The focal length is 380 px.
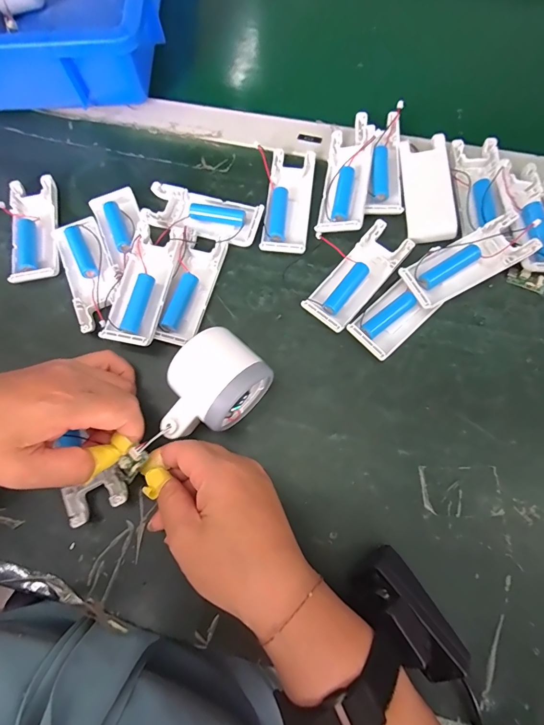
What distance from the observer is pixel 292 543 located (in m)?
0.223

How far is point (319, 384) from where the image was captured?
30.4 cm

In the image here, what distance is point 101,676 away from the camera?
0.767 feet

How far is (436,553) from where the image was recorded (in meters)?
0.263

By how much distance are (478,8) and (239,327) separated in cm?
76.9

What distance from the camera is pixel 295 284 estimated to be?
32.5 centimetres

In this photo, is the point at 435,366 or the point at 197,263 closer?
the point at 435,366

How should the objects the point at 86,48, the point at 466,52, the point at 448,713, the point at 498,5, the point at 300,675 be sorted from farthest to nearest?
the point at 466,52
the point at 498,5
the point at 86,48
the point at 448,713
the point at 300,675

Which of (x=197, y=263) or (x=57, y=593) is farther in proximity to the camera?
(x=197, y=263)

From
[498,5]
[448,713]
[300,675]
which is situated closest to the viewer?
[300,675]

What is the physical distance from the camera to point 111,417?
24.3 cm

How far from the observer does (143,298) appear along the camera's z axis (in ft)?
0.987

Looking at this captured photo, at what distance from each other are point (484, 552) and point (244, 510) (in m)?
0.174

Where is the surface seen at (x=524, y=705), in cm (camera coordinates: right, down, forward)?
(15.6, 21.2, 23.6)

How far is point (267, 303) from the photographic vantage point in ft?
1.065

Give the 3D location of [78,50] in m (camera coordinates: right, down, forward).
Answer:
(-0.160, -0.258, 0.315)

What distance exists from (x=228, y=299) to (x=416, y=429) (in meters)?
0.184

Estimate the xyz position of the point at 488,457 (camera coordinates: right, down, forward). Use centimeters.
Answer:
(15.9, 7.0, 28.1)

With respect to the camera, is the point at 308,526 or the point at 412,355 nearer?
the point at 308,526

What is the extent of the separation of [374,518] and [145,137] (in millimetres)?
401

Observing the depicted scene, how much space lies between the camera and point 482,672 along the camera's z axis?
0.791 feet

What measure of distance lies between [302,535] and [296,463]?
5.0 cm

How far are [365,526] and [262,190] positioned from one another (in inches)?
11.71
